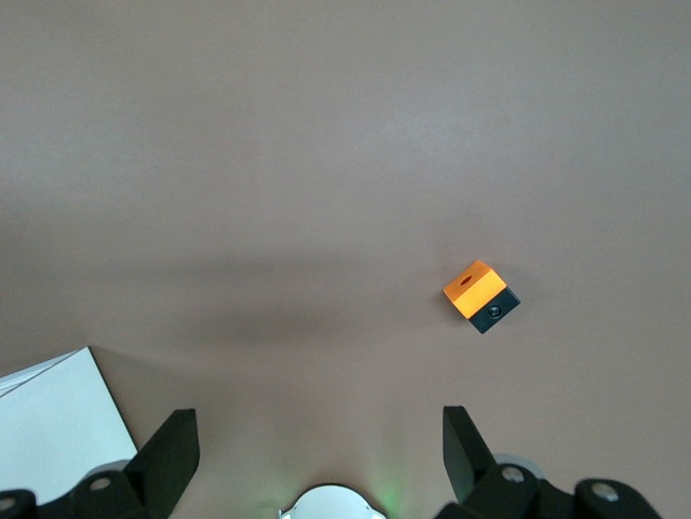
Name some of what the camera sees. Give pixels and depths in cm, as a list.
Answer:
- orange block (479,297): 57.2 cm

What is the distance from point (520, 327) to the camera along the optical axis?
65.3cm

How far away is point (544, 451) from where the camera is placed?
2.265 ft

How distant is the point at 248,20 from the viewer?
58.4cm

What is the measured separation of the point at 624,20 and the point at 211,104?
589 mm

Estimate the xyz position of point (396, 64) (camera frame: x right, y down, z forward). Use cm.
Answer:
(6.9, -27.8, 58.9)

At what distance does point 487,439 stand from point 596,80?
1.880ft

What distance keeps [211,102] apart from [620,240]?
2.105 feet

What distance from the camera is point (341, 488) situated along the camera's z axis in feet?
2.345

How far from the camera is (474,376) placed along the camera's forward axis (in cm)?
67.0

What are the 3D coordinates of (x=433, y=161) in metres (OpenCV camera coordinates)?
(0.125, -0.146, 0.612)

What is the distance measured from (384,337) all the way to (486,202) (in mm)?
259

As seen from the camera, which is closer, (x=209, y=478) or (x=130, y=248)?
(x=130, y=248)

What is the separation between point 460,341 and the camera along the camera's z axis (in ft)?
2.166

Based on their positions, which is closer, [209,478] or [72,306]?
[72,306]

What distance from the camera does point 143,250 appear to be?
64.9cm

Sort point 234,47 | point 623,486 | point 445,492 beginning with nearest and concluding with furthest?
point 623,486, point 234,47, point 445,492

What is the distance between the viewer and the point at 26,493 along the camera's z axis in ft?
0.322
